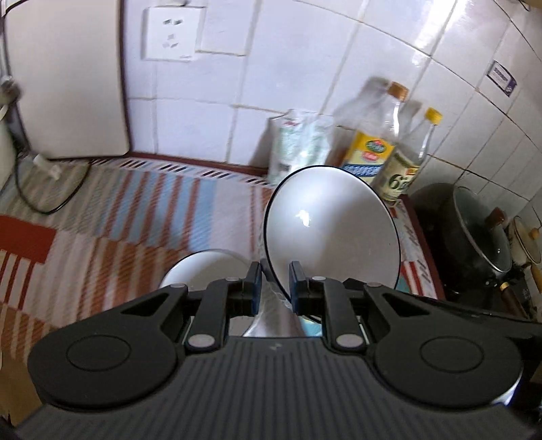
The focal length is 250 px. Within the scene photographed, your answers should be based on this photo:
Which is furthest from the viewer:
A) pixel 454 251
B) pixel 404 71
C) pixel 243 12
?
pixel 454 251

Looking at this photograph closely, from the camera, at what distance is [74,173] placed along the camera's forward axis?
0.362m

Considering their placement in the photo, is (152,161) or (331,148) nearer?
(152,161)

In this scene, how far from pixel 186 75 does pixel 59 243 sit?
334 millimetres

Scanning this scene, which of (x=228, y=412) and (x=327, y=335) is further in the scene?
(x=327, y=335)

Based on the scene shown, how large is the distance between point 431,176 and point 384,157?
25.2 centimetres

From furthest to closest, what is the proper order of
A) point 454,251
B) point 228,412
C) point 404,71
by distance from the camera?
1. point 454,251
2. point 404,71
3. point 228,412

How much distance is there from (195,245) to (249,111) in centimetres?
24.7

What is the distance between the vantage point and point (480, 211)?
48.3cm

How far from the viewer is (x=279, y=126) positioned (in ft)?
1.423

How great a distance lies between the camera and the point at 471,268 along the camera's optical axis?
1.347 ft

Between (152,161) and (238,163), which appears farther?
(238,163)

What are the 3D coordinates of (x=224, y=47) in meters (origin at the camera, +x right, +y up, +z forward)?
(-0.074, 0.254, 0.328)

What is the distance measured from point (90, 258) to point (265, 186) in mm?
330

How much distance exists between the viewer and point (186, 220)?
0.376 meters

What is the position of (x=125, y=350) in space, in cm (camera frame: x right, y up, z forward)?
(-3.8, -3.6, 5.0)

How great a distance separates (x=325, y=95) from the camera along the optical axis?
404mm

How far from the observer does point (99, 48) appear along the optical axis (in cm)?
26.2

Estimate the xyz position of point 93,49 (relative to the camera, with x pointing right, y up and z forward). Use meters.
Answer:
(-0.282, 0.256, 0.259)

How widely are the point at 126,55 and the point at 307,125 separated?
345 millimetres

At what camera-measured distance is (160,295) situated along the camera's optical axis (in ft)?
0.274

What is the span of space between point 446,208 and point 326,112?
0.354 metres

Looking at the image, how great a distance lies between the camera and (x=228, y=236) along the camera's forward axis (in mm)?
379
